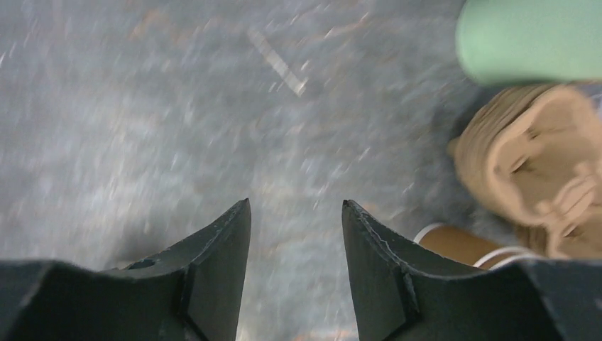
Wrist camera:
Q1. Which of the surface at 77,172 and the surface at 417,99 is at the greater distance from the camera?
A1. surface at 417,99

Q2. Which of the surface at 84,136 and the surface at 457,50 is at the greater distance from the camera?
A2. surface at 457,50

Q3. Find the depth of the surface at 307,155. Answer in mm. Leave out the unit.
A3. 292

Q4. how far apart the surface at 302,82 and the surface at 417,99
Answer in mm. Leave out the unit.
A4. 117

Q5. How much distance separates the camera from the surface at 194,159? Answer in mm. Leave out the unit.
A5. 272

